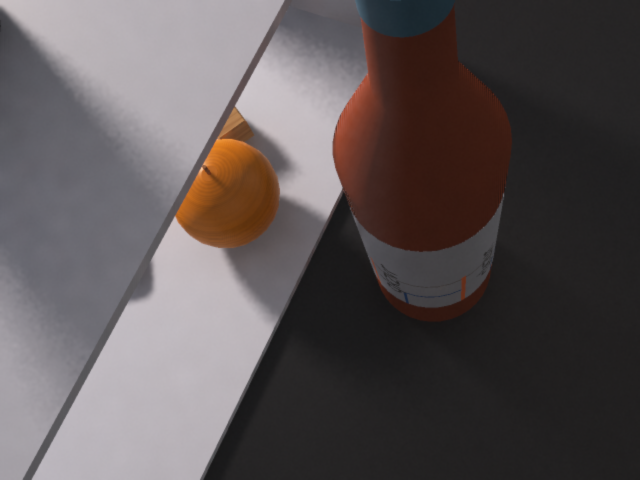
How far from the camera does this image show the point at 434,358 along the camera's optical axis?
45.7 centimetres

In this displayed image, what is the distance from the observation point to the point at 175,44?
0.32 meters

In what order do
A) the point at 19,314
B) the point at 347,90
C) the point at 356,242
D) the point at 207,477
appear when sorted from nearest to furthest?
the point at 19,314, the point at 207,477, the point at 356,242, the point at 347,90

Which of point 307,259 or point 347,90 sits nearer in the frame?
point 307,259

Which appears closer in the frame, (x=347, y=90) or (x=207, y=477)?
(x=207, y=477)

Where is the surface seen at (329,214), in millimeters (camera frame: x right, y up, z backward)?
(7, 18, -495)

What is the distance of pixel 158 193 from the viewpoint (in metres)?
0.30

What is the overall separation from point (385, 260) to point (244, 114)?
221mm

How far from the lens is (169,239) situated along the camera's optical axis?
511 millimetres

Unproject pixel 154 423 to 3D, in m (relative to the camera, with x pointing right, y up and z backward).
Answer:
(-0.109, -0.121, -0.469)

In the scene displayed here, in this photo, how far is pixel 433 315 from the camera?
44.8cm

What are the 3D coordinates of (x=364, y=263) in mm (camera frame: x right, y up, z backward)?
(30, -16, -486)

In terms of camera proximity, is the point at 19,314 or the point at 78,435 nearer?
the point at 19,314

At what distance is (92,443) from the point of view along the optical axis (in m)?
0.47

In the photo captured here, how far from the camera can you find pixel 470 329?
45.9 cm

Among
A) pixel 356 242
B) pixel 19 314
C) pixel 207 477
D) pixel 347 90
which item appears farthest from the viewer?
pixel 347 90

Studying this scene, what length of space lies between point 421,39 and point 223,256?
313 millimetres

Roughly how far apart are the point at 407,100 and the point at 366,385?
26.0 centimetres

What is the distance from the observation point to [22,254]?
299 mm

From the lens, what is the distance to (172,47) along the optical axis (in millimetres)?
319

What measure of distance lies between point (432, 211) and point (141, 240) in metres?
0.12

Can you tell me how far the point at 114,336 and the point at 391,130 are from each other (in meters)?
0.31

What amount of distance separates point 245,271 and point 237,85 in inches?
8.13
